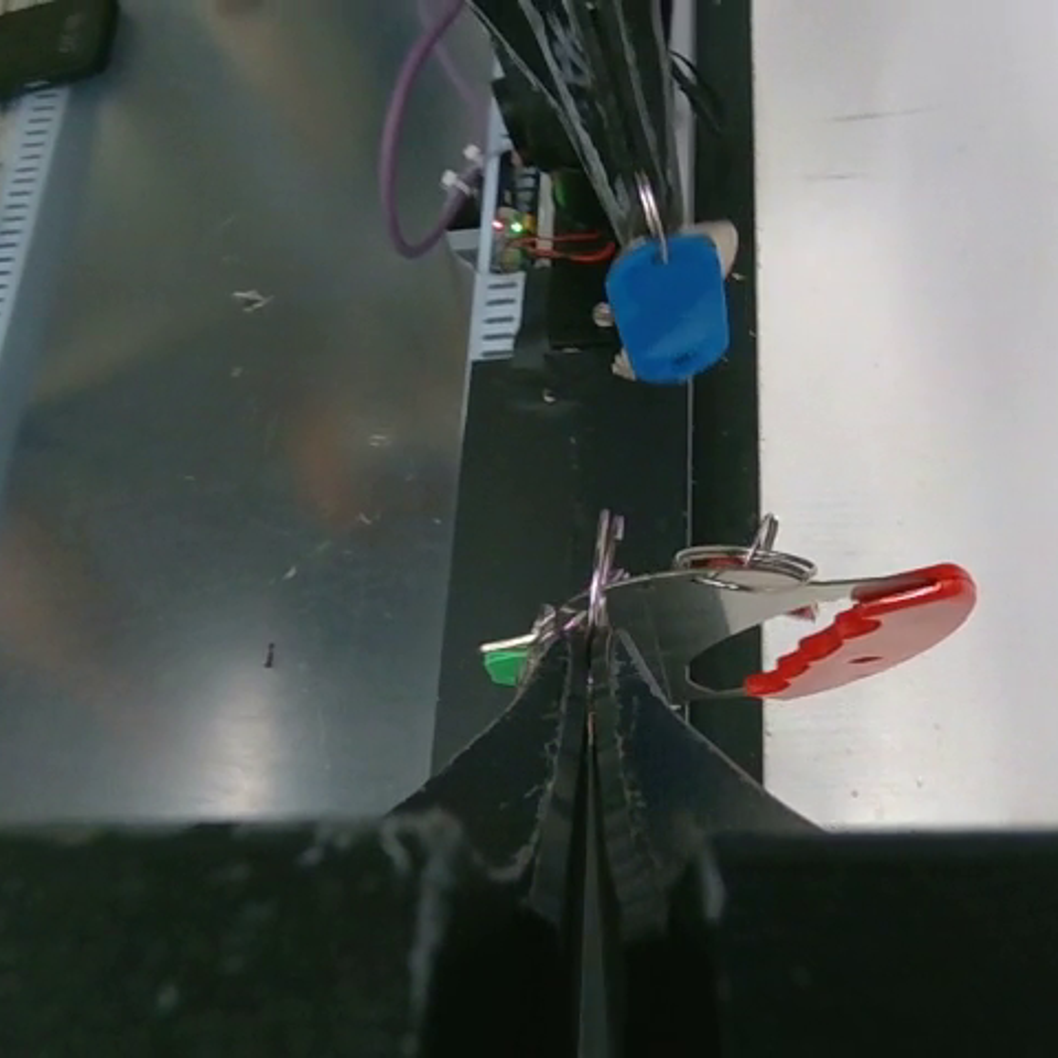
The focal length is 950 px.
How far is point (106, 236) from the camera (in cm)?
64.8
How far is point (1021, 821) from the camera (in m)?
0.421
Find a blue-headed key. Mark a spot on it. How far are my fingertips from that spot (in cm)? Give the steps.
Where the fingertips would meet: pixel (590, 650), depth ≈ 14.9 cm
Blue-headed key: pixel (666, 309), depth ≈ 18.5 cm
Forward = object depth − fingertip depth = 18.5 − 14.9 = 3.6 cm
Right of the fingertips ≈ 1.4 cm
Down from the fingertips ≈ -6.2 cm
Distance = √(forward² + right² + down²) = √(3.6² + 1.4² + (-6.2)²) = 7.3 cm
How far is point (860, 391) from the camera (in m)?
0.500
